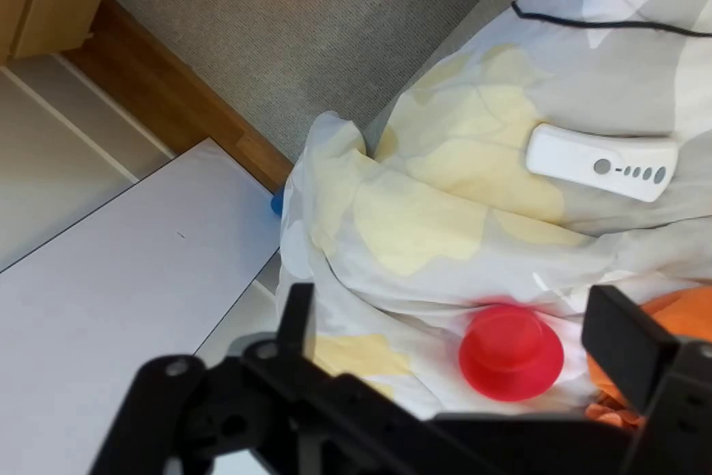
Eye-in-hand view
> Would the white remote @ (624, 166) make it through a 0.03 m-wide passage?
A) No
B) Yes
A) No
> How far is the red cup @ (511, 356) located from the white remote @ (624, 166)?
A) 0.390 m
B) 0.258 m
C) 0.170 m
B) 0.258 m
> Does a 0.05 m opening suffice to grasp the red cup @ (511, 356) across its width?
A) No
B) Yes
A) No
